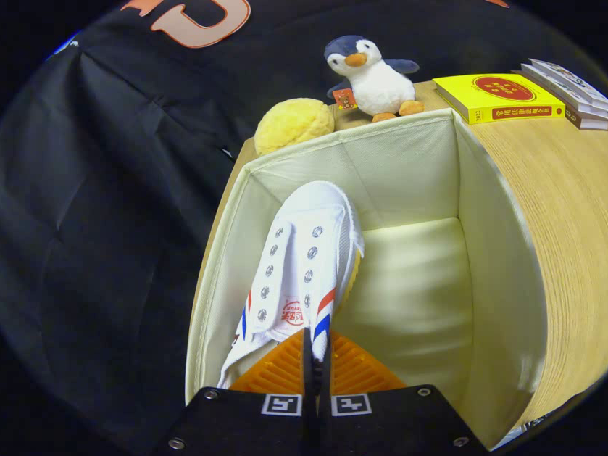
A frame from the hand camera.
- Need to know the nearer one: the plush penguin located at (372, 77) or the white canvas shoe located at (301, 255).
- the white canvas shoe
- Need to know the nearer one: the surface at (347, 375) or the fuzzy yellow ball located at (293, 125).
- the surface at (347, 375)
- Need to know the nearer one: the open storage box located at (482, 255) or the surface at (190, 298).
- the open storage box located at (482, 255)
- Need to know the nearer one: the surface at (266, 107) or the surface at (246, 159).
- the surface at (246, 159)
